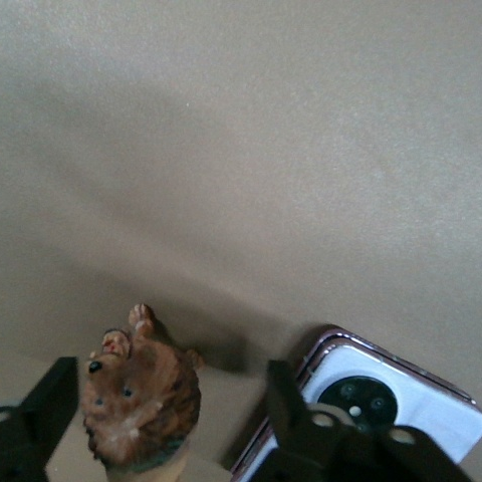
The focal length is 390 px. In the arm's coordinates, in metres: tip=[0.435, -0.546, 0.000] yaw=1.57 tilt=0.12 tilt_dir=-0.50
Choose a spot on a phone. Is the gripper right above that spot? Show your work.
Phone: pixel (377, 389)
Spot straight below the gripper: (174, 388)
Gap right in the picture ≈ 0.079 m
Gap up in the picture ≈ 0.011 m
Picture right, in the arm's axes = (cos(yaw), sin(yaw)) = (cos(1.57), sin(1.57)) = (0.001, 1.000)
Picture up, in the arm's axes = (-sin(yaw), cos(yaw)) = (-1.000, 0.001)
Move = gap right × picture right + gap up × picture up = 0.079 × (0.001, 1.000) + 0.011 × (-1.000, 0.001) = (-0.011, 0.079) m
New position = tip + move = (0.435, -0.546) + (-0.011, 0.079) = (0.424, -0.467) m
Distance to move = √((-0.011)² + 0.079²) = 0.080 m
Lined up (within 0.02 m)? 0.080 ≥ 0.02, so no
